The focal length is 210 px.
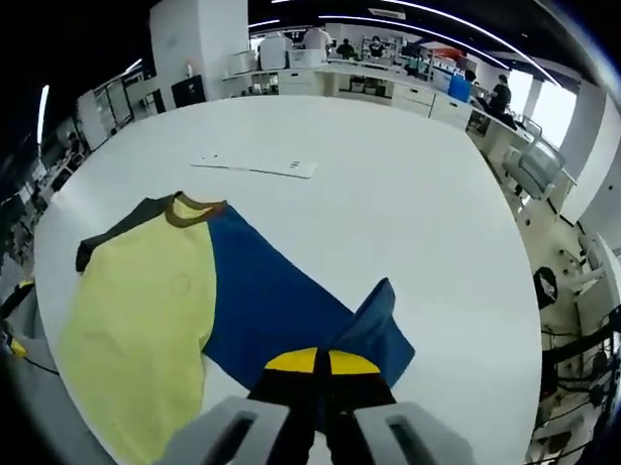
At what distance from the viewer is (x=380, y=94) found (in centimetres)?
367.6

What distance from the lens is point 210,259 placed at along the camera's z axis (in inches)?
9.88

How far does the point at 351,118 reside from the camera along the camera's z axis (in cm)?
56.6

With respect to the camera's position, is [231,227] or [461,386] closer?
[461,386]

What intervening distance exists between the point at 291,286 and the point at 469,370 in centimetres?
23.1

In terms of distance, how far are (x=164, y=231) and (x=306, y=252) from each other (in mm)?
236

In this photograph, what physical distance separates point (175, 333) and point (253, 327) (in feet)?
0.32

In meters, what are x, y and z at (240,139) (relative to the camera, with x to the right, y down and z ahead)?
(-0.176, -0.237, 0.484)

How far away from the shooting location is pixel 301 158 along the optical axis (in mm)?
406

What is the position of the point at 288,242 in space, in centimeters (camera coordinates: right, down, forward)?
(-2.8, 1.3, 27.3)

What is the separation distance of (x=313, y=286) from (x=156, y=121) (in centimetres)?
127.2

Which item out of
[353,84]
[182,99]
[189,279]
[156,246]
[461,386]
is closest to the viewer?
[461,386]

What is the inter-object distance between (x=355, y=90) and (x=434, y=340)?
191.36 inches

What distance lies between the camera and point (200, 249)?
0.858ft

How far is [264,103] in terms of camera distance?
709mm

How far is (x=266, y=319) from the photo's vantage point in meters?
0.20

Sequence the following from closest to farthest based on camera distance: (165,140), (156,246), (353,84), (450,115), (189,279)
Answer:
1. (189,279)
2. (156,246)
3. (165,140)
4. (450,115)
5. (353,84)

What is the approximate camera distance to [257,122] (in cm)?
55.9

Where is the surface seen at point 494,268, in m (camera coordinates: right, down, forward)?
(0.281, 0.048, 0.234)

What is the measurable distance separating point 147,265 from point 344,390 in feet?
1.03

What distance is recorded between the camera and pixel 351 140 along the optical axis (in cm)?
46.0

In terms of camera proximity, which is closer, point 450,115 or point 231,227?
point 231,227
